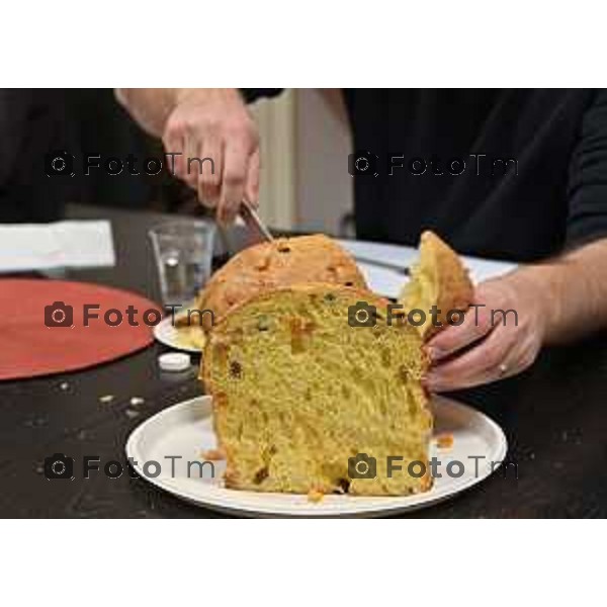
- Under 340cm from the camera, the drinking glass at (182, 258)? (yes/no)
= Yes
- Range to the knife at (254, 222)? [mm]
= 1417
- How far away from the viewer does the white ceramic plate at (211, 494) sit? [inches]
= 42.4
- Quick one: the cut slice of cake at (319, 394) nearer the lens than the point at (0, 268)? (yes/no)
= Yes
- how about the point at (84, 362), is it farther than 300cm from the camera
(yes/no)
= No
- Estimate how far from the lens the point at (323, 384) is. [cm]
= 111.5
